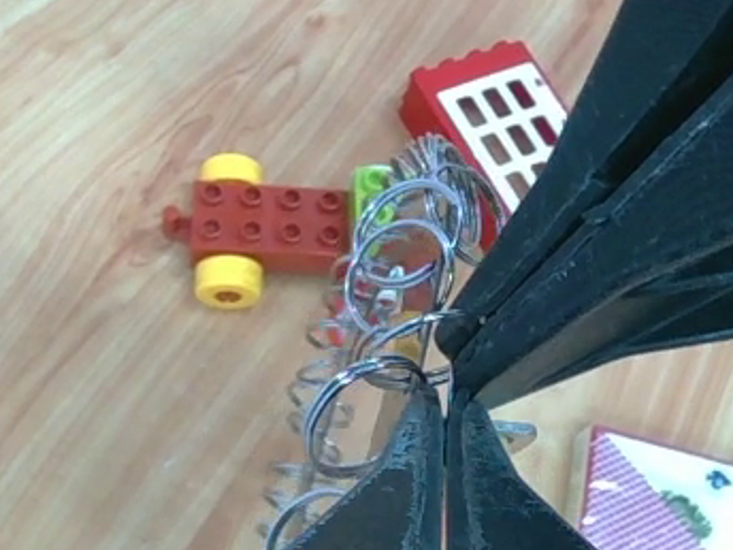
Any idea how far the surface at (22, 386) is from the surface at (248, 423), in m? 0.087 m
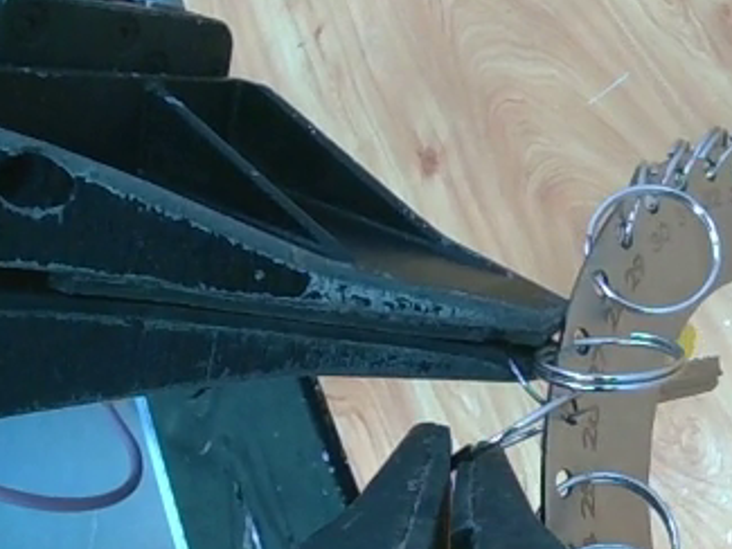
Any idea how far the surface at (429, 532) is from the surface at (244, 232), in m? 0.055 m
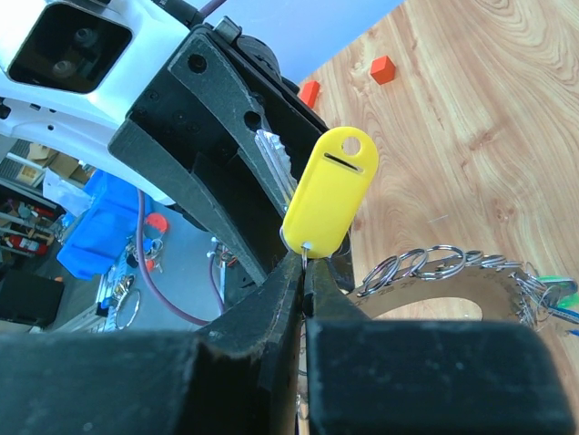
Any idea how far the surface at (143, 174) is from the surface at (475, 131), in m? 0.358 m
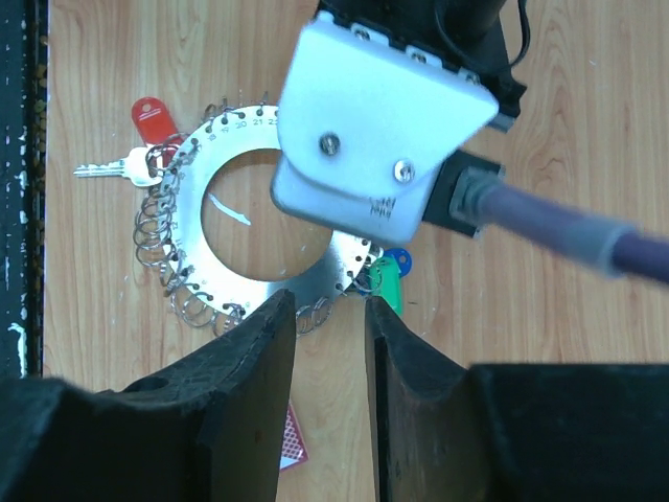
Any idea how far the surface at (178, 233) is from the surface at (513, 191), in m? 0.238 m
